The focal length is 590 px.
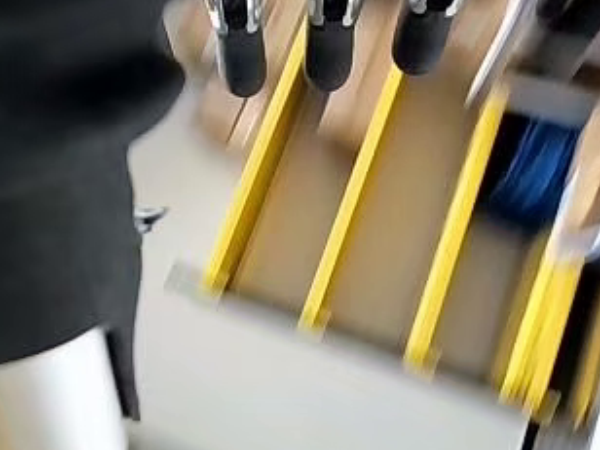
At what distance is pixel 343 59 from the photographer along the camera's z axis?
0.183 m

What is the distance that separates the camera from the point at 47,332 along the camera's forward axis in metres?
0.076

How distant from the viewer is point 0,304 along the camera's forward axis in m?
0.070

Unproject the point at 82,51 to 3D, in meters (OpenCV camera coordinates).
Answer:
(-0.020, -0.016, 0.054)

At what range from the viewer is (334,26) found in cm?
16.5

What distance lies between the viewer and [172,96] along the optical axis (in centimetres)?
6.3

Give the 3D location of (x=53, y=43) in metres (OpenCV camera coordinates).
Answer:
(-0.022, -0.016, 0.052)

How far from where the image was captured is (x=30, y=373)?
3.09 inches

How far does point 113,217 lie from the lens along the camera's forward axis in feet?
0.236

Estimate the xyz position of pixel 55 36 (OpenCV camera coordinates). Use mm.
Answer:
(-22, -17, 51)

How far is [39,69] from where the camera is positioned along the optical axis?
53 mm

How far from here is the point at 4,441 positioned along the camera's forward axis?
0.086 meters
